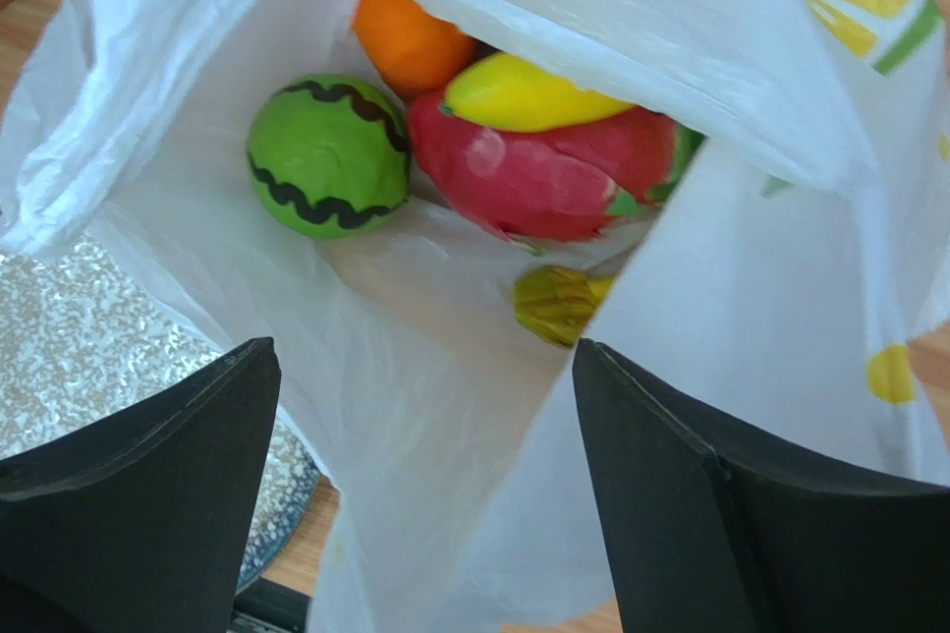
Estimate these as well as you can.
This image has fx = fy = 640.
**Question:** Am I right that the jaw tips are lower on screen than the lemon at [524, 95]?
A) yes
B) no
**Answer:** A

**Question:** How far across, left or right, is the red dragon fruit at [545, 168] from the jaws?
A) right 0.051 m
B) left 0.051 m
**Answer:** A

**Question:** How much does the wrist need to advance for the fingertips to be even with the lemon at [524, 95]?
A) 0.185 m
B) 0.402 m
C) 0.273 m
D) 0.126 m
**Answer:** D

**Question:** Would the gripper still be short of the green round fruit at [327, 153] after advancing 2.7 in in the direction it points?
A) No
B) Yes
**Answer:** B

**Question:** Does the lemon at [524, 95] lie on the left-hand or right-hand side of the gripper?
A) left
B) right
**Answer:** B

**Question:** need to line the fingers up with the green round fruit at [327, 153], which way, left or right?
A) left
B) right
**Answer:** A

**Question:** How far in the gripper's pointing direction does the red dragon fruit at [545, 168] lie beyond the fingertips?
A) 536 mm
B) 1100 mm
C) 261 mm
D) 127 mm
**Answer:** D

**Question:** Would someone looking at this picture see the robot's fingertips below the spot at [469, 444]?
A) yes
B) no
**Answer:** B

